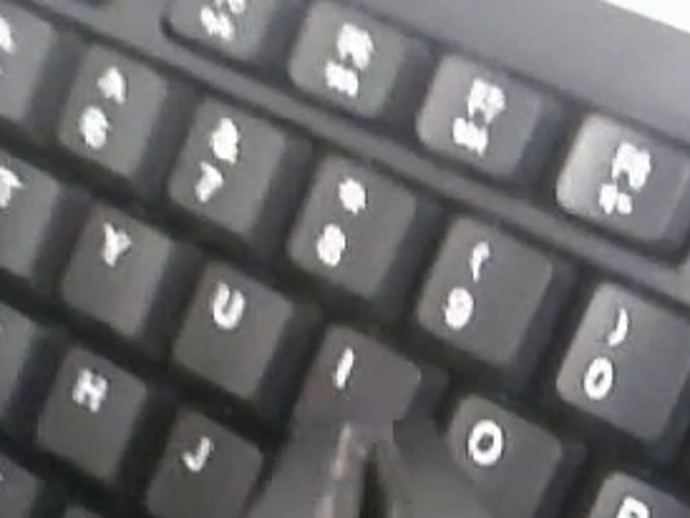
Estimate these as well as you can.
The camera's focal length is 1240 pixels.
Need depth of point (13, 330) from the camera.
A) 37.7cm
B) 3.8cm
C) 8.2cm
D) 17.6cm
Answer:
D)
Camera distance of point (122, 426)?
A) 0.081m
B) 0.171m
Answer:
B)
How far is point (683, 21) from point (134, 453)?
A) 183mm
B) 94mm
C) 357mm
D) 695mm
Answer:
B)
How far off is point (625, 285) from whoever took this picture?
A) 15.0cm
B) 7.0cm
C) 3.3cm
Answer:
A)
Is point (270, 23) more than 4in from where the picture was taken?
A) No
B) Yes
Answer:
B)
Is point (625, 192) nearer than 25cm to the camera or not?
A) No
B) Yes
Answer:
B)
